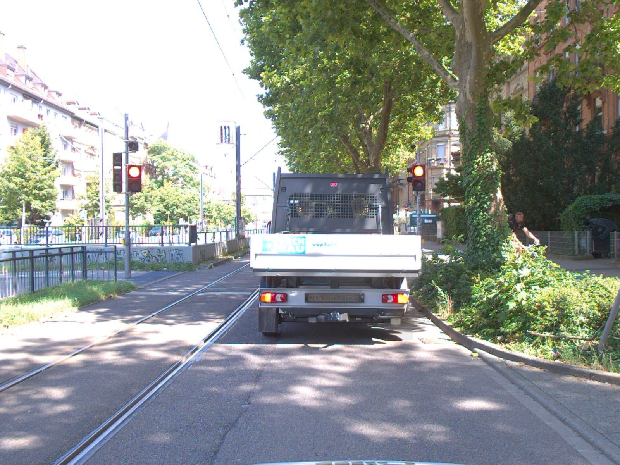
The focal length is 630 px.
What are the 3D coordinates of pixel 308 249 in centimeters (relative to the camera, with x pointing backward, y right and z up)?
(-758, -2, -20)

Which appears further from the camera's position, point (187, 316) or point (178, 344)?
point (187, 316)

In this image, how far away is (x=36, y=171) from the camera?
158 feet

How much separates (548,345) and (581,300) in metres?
0.76

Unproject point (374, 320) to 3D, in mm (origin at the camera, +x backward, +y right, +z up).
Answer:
(-8825, 905, -1181)

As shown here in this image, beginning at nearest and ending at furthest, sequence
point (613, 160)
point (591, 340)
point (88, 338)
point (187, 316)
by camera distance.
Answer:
point (591, 340)
point (88, 338)
point (187, 316)
point (613, 160)

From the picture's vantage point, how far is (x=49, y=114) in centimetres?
7491

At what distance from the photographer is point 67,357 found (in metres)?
7.52

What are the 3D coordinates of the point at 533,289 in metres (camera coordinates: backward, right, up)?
(-7.78, 2.80, -0.68)

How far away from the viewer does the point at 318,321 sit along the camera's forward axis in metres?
8.85

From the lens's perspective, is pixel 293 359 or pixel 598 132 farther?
pixel 598 132

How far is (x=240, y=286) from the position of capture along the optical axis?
1552 centimetres

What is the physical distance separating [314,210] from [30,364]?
468 cm

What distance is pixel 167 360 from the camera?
7.24 metres

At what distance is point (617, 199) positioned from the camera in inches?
913

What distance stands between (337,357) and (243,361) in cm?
112

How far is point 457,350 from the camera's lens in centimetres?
783

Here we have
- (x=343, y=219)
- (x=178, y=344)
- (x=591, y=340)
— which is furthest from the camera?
(x=343, y=219)

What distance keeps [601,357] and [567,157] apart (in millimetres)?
22574

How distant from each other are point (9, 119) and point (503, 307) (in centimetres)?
6665

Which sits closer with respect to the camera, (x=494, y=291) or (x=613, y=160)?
(x=494, y=291)

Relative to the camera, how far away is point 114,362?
714cm

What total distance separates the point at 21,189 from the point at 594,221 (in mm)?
41430
